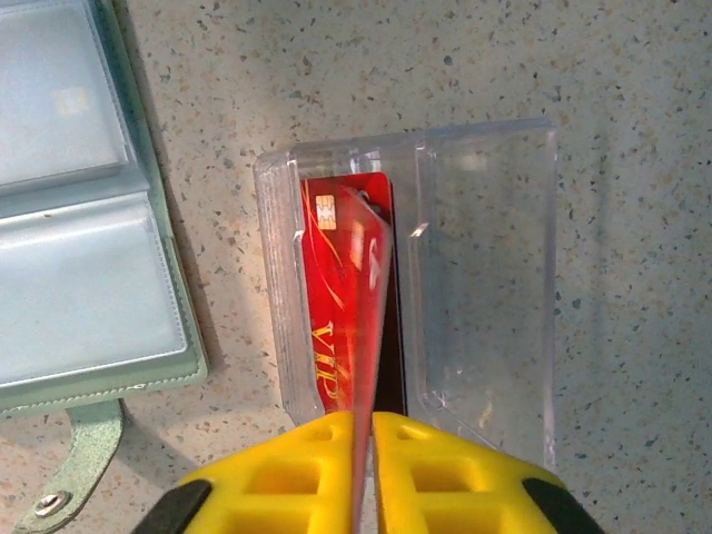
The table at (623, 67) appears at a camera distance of 163 millimetres.
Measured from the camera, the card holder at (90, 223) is 156 millimetres away.
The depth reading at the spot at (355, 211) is 120 millimetres.
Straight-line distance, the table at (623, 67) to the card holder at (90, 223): 206 millimetres.
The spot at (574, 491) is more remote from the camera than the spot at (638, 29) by 38 millimetres.
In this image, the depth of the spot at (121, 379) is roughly 169 millimetres.
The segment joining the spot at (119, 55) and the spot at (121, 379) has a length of 120 millimetres.
